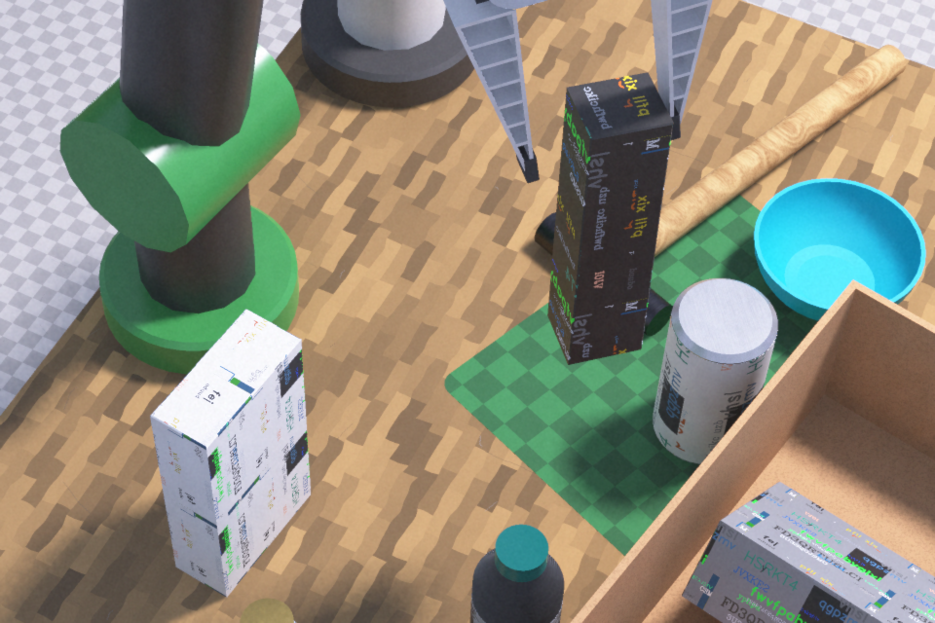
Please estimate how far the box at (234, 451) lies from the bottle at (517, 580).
approx. 17.8cm
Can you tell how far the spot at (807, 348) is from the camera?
approx. 124.1cm
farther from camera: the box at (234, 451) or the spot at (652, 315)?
the spot at (652, 315)
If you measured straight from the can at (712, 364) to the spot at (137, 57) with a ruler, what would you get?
approx. 39.0cm
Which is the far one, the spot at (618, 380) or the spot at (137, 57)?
the spot at (618, 380)
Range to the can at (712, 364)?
approx. 123.4cm
